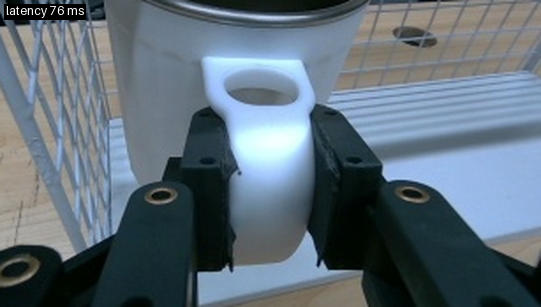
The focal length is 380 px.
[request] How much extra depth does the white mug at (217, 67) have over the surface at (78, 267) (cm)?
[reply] Around 4 centimeters
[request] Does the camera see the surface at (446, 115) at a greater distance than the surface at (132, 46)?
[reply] Yes
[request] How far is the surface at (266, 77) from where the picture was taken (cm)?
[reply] Around 11 centimeters
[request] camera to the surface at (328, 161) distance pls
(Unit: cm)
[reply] Around 9 centimeters
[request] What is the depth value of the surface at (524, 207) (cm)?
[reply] Around 26 centimeters
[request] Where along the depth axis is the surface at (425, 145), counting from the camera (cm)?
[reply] Around 29 centimeters
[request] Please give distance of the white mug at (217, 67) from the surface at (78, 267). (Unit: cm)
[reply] Around 6 centimeters
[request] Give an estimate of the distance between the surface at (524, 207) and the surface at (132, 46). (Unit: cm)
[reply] Around 26 centimeters
